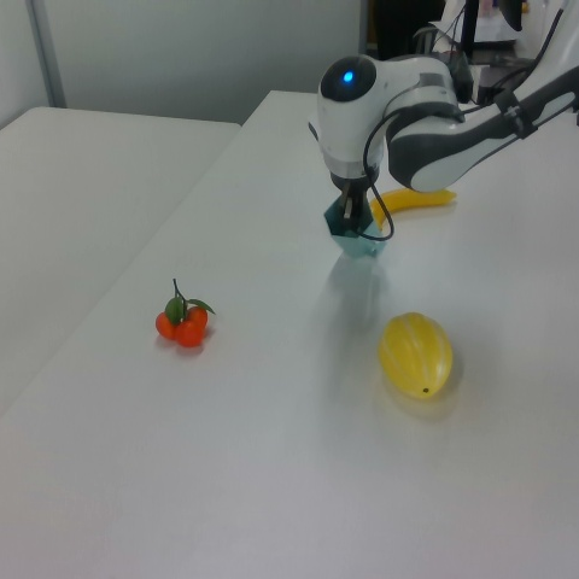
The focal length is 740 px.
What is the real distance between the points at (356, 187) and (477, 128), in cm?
24.6
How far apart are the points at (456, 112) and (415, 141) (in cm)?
7.1
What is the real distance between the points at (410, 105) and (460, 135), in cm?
7.7
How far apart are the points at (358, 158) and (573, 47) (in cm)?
29.5
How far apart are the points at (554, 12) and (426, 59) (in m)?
0.160
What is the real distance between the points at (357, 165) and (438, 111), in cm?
14.9
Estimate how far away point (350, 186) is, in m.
1.089
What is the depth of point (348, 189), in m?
1.100
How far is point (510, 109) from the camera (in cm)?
85.0
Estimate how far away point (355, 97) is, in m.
0.901
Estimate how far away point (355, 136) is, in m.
0.957
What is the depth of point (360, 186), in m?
1.089
